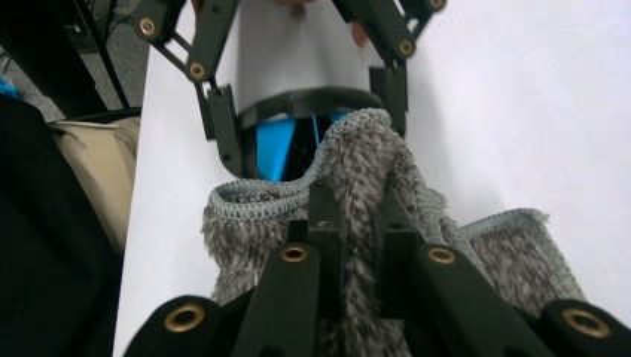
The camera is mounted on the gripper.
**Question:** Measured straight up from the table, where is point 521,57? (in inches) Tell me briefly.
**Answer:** It's 0.0 inches up.

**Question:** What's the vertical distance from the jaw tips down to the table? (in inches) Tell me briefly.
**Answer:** The tips are 1.8 inches up.

